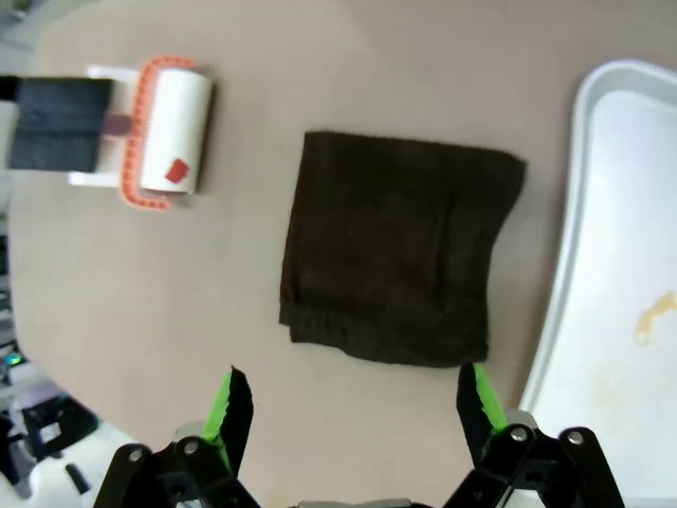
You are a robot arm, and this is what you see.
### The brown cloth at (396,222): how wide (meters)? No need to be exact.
About 0.15 meters.

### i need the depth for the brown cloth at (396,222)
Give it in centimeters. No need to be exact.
About 27 centimeters.

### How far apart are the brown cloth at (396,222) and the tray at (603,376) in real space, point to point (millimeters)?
About 196 millimeters.

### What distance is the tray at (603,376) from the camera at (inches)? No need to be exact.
About 9 inches.

